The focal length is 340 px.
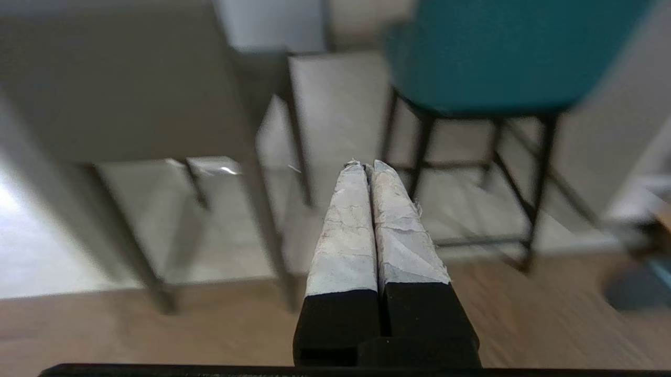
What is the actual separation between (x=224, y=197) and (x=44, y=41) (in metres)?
0.907

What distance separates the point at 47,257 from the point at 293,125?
960 mm

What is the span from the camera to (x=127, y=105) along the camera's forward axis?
0.521 m

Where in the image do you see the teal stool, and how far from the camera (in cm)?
[503, 52], 55.5 cm

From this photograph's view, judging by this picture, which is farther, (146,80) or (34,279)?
(34,279)

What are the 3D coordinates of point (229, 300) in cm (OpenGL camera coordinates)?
(-32.0, -30.8, -100.2)

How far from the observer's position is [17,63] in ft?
1.562

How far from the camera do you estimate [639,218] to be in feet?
3.326

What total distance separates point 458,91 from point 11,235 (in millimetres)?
1582

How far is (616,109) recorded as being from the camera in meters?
0.931

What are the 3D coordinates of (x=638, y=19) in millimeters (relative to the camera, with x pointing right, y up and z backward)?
(463, 273, -530)

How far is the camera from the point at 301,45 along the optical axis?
88.87 inches

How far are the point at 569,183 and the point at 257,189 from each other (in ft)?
3.448

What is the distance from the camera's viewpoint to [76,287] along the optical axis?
1055 millimetres

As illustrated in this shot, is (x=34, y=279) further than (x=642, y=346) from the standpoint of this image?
Yes

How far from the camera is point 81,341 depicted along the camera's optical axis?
932 millimetres

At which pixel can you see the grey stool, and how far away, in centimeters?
[120, 89], 50.2 centimeters

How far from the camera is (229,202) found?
1307mm

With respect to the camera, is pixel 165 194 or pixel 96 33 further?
pixel 165 194
